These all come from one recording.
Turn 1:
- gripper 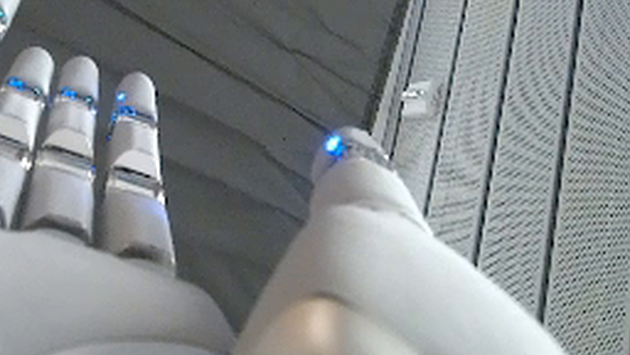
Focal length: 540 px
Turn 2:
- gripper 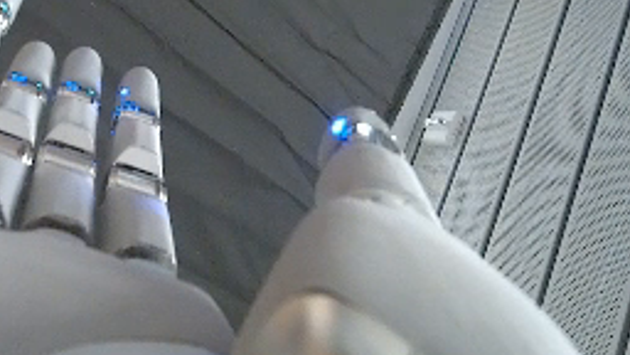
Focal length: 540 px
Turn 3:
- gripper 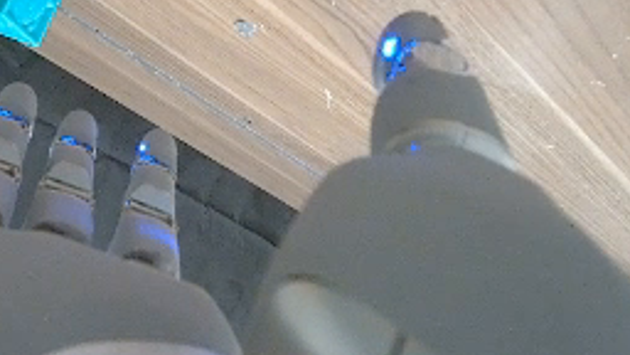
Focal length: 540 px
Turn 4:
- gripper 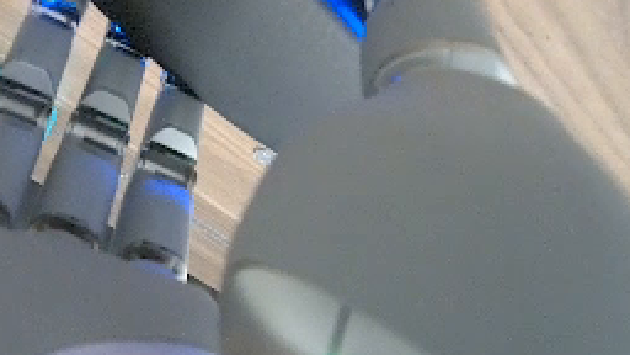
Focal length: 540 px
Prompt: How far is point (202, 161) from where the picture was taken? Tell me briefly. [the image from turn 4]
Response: The distance from the camera to point (202, 161) is 0.40 m.

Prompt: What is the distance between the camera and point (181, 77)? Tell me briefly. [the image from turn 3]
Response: The z-distance from the camera to point (181, 77) is 0.55 m.

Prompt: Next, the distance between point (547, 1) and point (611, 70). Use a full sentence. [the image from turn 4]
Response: In the real scene, point (547, 1) and point (611, 70) are separated by 0.04 m, point to point.

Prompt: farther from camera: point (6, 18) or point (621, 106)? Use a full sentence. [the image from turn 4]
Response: Of point (6, 18) and point (621, 106), the one with the larger depth is point (6, 18).

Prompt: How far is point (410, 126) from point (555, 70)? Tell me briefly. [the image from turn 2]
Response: The Euclidean distance from point (410, 126) to point (555, 70) measures 0.54 m.

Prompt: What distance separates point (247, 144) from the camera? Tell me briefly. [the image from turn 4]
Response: The photo places point (247, 144) at a depth of 0.35 m.

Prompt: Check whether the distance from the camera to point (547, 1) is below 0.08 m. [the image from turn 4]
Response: Nope

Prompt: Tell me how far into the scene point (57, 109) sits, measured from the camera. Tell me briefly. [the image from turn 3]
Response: Looking through the camera, point (57, 109) is about 0.81 m away.

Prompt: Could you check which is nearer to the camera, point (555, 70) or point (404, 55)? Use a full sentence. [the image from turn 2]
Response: Comparing point (555, 70) and point (404, 55), the smaller distance from the camera belongs to point (404, 55).

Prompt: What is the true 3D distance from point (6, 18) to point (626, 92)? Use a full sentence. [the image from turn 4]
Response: The actual distance between point (6, 18) and point (626, 92) is close to 0.30 m.

